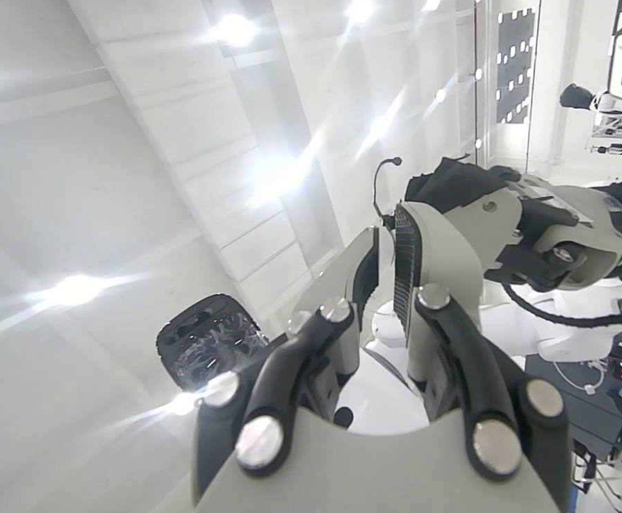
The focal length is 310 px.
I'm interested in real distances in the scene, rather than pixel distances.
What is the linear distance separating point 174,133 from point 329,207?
1.747 meters

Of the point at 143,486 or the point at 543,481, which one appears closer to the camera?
the point at 543,481

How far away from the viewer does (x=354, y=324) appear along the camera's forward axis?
9.9 centimetres

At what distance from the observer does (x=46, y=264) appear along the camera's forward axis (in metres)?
2.545

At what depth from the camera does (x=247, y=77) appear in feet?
9.221

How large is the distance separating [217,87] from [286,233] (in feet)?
4.930

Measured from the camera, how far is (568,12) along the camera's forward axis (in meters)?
3.641

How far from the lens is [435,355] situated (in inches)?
3.40

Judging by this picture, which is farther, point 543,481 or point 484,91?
point 484,91

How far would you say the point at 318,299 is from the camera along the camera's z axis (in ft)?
0.344

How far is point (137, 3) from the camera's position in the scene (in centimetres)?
202.5

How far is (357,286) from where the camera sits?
4.40 inches

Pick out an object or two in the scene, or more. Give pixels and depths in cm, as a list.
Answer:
- grey wrists (577, 242): 15.3 cm

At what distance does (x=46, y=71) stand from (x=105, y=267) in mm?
1331

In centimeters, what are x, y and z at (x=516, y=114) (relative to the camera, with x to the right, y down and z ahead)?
(398.5, -277.1, 506.5)

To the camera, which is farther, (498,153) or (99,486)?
(498,153)

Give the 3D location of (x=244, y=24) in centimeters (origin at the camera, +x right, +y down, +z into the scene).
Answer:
(-52.8, -191.2, 253.8)

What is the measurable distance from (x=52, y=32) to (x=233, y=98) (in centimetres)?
102.4
